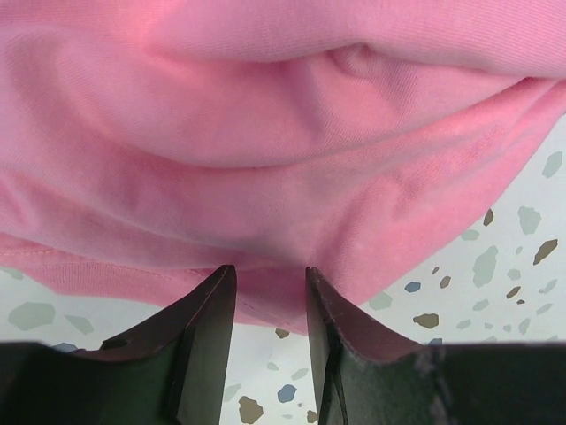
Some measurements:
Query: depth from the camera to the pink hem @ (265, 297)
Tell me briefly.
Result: I'd estimate 7 in.
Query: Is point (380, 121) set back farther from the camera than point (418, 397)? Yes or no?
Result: Yes.
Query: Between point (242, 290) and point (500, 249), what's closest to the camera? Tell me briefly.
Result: Should be point (242, 290).
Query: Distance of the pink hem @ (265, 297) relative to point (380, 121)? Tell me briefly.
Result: ~4 in
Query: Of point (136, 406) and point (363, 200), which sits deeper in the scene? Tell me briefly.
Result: Point (363, 200) is further away.
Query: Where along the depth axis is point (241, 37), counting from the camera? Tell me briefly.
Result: That's 4 in.
